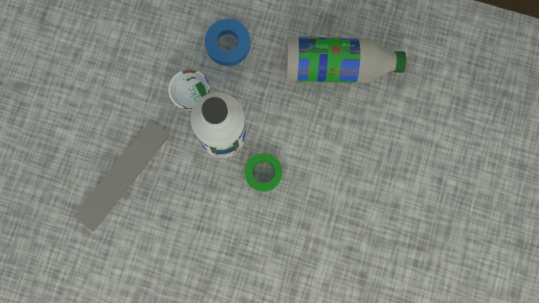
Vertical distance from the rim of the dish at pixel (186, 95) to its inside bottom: 21 mm
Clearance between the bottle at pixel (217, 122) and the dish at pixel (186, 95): 14 mm
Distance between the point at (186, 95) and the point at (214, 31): 101 mm
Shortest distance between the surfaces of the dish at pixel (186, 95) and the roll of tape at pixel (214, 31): 30 mm
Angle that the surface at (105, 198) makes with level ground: 0 degrees
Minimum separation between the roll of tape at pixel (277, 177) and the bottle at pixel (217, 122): 21 mm
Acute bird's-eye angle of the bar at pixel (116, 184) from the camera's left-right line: 53 degrees
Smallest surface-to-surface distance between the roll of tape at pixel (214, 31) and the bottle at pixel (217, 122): 70 mm
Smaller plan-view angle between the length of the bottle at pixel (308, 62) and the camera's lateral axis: 1 degree
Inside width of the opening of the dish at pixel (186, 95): 54 mm
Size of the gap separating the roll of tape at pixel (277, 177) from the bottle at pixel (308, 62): 107 mm
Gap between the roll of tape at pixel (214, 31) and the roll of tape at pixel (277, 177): 139 mm
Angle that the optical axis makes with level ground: 82 degrees
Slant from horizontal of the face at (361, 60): 17 degrees
